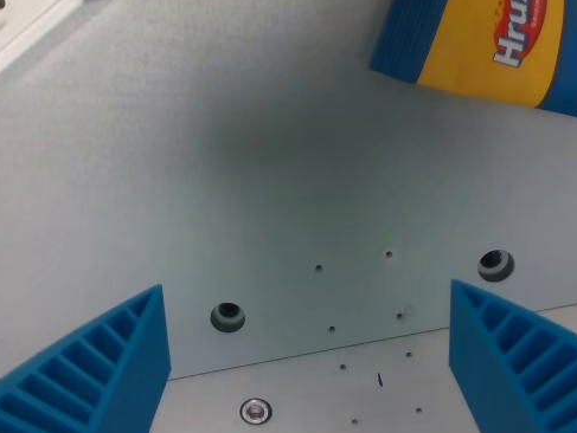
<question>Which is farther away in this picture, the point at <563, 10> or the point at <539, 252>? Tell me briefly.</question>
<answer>The point at <539, 252> is farther.</answer>
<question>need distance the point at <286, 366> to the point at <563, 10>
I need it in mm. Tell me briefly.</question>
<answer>Just about 215 mm.</answer>
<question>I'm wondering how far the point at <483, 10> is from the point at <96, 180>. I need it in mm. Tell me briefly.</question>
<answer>Looks like 188 mm.</answer>
